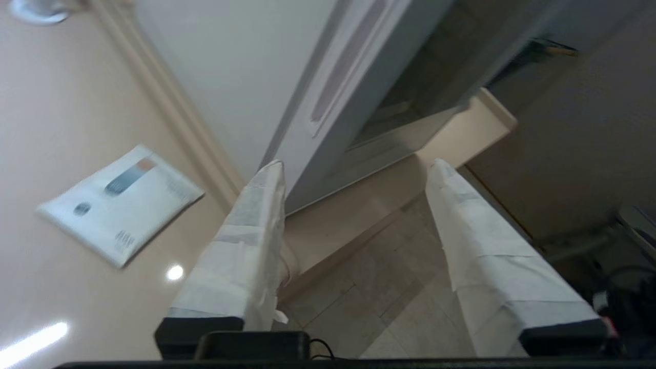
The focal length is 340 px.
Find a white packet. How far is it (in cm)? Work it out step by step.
Location: (115, 209)
Endpoints: (77, 238), (164, 161)
Size in the image = √((164 - 77)² + (238 - 161)²) = 116 px
Real size ≈ 12.6 cm
Depth = focal length × real size / size in the image = 340 × 12.6 / 116 = 36.9 cm
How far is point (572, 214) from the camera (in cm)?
196.4
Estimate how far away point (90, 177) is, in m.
0.37
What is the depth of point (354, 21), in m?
0.23
